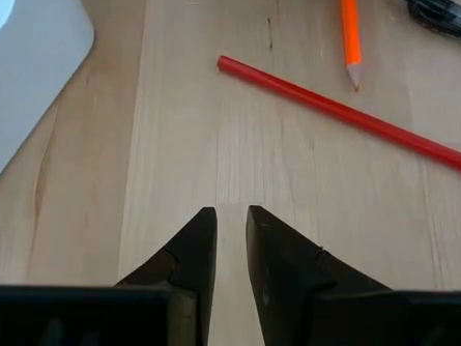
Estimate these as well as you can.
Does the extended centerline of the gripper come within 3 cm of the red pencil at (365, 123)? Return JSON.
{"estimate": false}
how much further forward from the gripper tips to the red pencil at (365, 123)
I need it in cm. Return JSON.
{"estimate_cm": 6.1}
